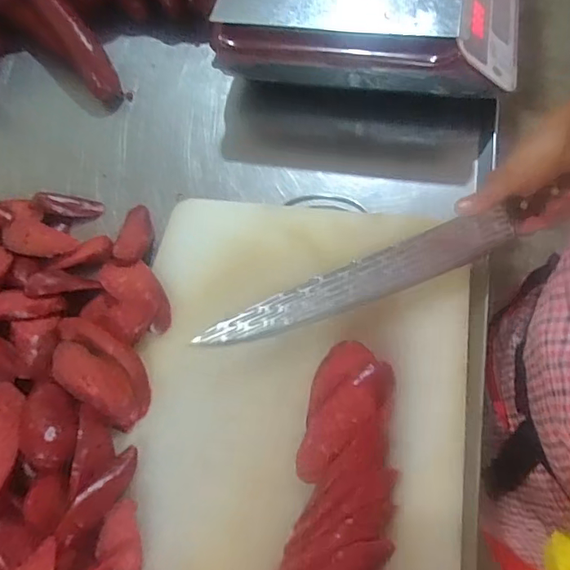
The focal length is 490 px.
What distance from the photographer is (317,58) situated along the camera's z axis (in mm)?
495

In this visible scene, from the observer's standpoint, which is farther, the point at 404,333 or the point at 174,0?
the point at 174,0

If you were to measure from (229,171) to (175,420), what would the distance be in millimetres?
260

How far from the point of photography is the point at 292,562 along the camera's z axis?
1.142ft

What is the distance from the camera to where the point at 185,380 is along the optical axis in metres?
0.426

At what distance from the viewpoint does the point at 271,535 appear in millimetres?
384

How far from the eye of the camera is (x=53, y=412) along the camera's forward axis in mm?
412

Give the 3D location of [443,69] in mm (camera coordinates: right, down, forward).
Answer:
(163, -223, 462)

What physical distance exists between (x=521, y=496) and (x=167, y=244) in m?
0.412

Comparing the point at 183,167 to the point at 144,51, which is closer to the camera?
the point at 183,167

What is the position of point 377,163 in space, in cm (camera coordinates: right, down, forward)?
(12.4, -16.3, 62.3)

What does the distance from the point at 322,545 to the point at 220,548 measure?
8.9 cm

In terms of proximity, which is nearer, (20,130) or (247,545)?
(247,545)

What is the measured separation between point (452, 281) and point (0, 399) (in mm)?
366

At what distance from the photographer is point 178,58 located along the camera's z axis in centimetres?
61.7

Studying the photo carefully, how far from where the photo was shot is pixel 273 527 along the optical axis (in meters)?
0.385

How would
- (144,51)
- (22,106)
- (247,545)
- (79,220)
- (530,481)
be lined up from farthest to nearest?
(22,106) → (144,51) → (79,220) → (530,481) → (247,545)

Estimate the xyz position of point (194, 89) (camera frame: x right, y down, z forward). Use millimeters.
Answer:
(-108, -241, 594)

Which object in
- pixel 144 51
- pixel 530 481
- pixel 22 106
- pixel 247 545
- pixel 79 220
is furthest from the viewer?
pixel 22 106

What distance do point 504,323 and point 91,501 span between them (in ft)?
1.285

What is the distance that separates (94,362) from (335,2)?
0.396 metres

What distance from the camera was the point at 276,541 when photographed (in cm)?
38.1

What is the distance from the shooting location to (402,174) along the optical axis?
24.68 inches
